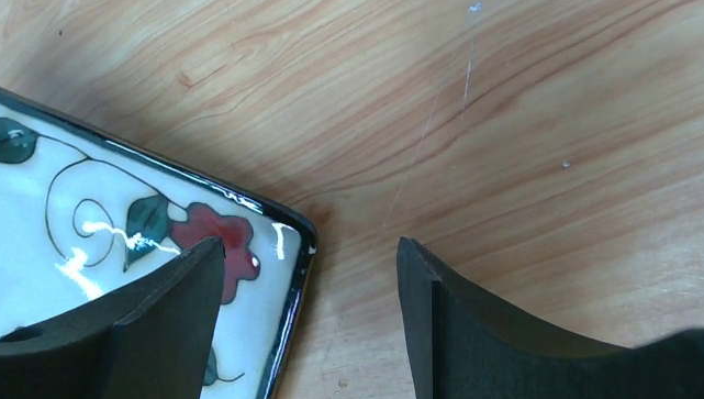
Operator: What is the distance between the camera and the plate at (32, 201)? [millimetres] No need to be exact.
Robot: 176 mm
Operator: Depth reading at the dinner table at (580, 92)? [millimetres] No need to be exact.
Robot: 129 mm
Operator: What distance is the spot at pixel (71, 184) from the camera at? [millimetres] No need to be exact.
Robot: 172 mm
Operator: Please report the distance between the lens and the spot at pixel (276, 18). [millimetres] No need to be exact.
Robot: 170 mm
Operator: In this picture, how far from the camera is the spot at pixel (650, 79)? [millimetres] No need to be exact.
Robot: 121 mm
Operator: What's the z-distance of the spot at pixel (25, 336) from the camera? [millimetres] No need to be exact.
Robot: 71 mm
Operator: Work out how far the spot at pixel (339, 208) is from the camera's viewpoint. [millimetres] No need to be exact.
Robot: 164 mm
